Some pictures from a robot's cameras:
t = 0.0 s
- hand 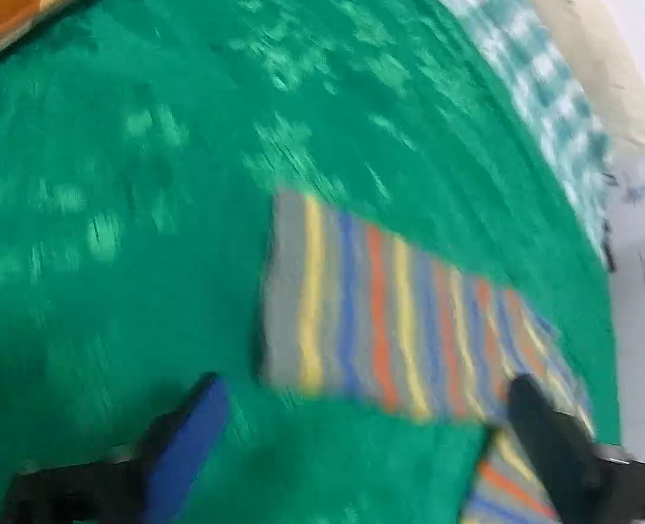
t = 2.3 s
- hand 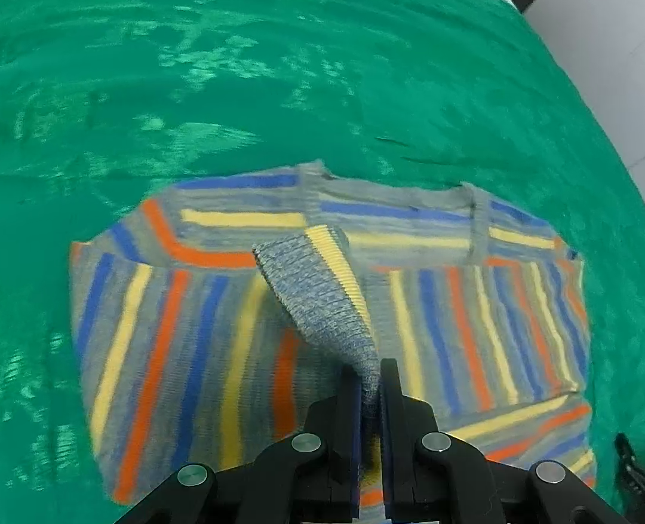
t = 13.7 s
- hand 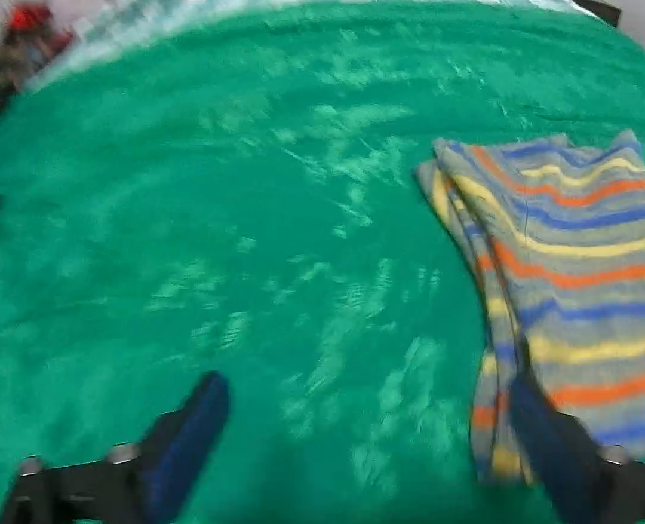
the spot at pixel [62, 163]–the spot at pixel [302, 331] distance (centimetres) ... 38.2
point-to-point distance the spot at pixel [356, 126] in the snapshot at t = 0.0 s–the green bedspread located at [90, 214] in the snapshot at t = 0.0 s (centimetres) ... 20.4
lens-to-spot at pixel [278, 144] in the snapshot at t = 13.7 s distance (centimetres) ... 30.0
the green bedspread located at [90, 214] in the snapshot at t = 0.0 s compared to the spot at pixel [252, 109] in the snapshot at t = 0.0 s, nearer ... green bedspread located at [90, 214] in the snapshot at t = 0.0 s
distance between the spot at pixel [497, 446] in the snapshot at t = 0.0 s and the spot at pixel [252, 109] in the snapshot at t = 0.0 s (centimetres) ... 32.4
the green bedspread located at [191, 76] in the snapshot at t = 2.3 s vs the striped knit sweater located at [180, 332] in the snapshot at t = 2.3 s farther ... green bedspread
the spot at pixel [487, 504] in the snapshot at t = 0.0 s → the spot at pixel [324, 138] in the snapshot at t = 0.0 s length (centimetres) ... 32.2
